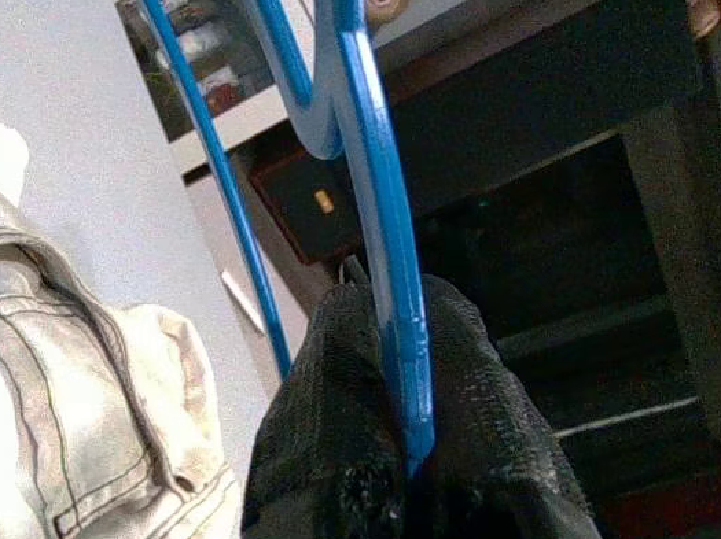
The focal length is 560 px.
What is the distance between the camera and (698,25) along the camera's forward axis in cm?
103.6

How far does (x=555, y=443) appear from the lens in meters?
0.062

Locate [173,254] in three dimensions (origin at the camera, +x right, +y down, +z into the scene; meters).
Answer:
(-0.170, -0.014, 0.495)

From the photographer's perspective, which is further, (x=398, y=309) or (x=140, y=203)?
(x=140, y=203)

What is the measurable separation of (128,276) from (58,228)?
70 millimetres

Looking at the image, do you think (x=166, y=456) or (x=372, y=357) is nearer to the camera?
(x=372, y=357)

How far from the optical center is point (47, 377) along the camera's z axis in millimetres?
191

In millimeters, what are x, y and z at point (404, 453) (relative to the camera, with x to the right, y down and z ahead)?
(5, 20, 62)

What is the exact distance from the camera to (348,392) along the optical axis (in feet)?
0.214

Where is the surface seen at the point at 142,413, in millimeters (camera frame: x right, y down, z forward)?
(-92, 60, 231)

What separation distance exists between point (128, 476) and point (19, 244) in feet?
0.330

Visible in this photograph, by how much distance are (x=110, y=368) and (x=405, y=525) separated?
0.197 metres

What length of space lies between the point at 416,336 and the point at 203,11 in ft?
3.504

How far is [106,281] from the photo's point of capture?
15.17 inches

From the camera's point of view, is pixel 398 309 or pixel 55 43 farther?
pixel 55 43

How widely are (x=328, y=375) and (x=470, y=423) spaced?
17 mm

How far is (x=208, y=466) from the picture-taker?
26.0cm

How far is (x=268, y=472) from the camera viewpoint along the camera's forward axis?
62mm

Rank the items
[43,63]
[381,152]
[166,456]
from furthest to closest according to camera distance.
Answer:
[43,63], [166,456], [381,152]

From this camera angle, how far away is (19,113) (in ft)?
1.199

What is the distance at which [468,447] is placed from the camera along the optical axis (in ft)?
0.197

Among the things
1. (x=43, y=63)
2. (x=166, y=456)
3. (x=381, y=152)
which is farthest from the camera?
(x=43, y=63)

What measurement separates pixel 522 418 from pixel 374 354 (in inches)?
0.74
